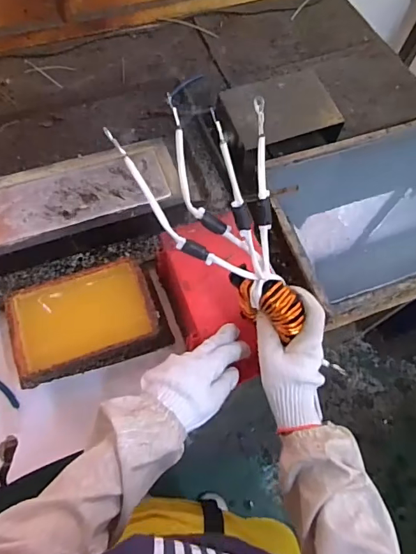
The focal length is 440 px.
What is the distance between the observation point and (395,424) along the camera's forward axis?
1.456 m

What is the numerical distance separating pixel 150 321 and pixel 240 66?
26.07 inches

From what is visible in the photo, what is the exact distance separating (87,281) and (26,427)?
0.724ft

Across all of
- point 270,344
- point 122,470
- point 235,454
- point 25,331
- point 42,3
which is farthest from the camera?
point 235,454

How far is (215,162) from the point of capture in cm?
83.2

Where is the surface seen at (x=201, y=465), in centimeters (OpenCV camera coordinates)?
(-2.4, 52.9, 135.3)

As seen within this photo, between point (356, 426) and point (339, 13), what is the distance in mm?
1197

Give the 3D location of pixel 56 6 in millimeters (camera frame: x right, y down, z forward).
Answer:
(-332, -596, 895)

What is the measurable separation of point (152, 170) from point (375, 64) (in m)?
0.624

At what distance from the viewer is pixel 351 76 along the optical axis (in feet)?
3.192

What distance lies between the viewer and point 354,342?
153.7cm

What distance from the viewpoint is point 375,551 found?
1.423 ft

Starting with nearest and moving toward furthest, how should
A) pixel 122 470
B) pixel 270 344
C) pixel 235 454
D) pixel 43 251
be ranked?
pixel 122 470, pixel 270 344, pixel 43 251, pixel 235 454

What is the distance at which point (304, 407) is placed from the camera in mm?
516

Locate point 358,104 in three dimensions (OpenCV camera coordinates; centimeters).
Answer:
(32.6, -38.5, 94.0)

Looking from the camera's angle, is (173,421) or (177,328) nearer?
(173,421)

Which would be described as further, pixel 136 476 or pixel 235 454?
pixel 235 454

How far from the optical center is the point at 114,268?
2.255 ft

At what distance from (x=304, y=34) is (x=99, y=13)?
1.623 feet

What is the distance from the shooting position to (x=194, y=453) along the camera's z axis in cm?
134.5

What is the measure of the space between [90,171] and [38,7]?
48.7cm

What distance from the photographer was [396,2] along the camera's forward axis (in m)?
1.230
